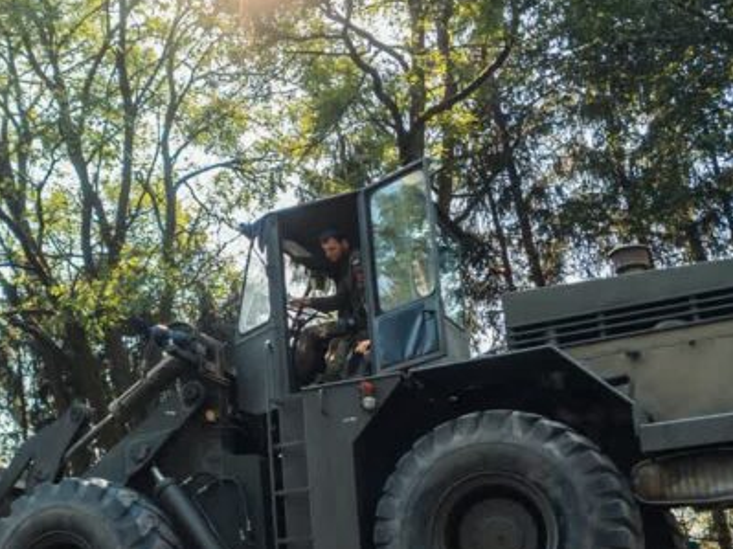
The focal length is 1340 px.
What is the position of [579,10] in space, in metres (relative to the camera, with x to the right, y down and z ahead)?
(2.57, -3.22, 17.08)

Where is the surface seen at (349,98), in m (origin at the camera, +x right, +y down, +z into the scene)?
(-0.24, -2.30, 17.83)

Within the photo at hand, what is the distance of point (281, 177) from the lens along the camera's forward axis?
17.7 meters

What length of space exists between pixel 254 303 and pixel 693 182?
389 inches

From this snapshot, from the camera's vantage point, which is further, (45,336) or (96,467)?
(45,336)

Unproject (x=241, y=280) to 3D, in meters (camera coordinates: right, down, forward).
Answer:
(-0.90, 0.04, 9.59)

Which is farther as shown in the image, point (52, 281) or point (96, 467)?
point (52, 281)

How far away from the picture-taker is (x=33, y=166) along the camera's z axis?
58.7 ft

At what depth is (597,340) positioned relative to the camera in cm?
797

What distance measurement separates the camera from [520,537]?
24.7 ft

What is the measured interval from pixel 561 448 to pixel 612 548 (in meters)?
0.61

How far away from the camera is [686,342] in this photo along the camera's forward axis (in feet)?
25.5

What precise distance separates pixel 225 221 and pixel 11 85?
342 centimetres

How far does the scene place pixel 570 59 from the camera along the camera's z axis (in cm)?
1795

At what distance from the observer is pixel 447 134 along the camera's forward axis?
61.7 ft

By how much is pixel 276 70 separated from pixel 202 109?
118cm

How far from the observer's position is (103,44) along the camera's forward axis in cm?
1792

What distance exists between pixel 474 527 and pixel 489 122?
12228 mm

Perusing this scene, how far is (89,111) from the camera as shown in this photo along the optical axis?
1789cm

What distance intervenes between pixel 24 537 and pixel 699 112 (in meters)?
11.2
